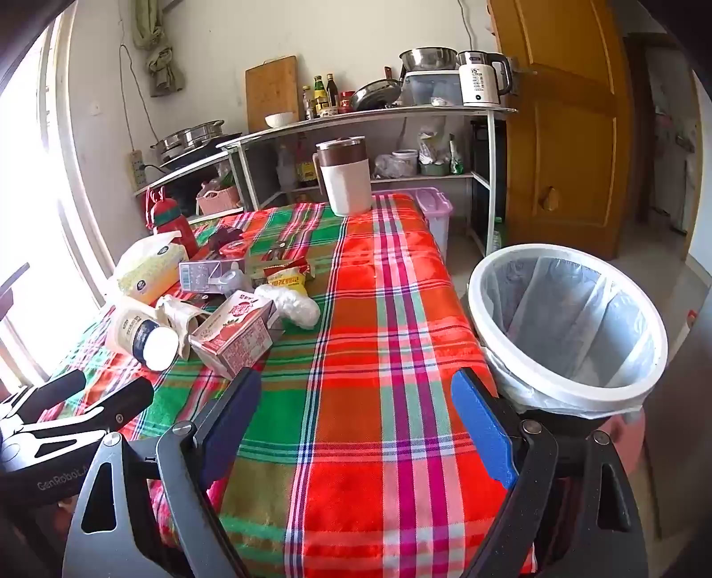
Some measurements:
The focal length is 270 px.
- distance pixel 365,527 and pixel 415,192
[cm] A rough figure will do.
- Around 125 centimeters, point to point.
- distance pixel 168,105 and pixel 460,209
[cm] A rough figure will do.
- Around 194 centimeters, point to point.
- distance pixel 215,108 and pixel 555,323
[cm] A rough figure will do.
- Around 182 centimeters, point to point.
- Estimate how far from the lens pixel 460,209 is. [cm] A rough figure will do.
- Depth: 137 centimeters.
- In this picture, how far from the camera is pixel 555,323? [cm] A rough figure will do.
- That's 31 centimeters.
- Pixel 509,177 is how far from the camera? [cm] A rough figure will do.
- Close to 98 centimeters.
